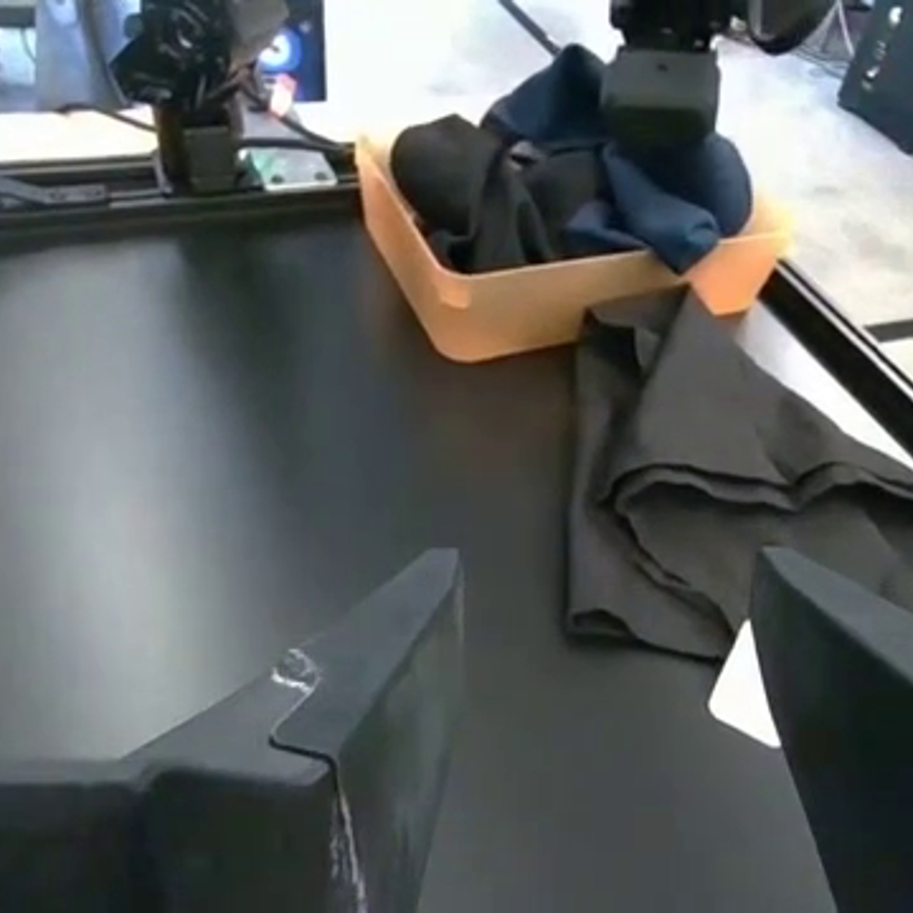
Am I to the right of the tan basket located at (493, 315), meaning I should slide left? Yes.
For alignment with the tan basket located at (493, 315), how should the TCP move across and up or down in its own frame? 4.3 cm to the left; 4.0 cm down.
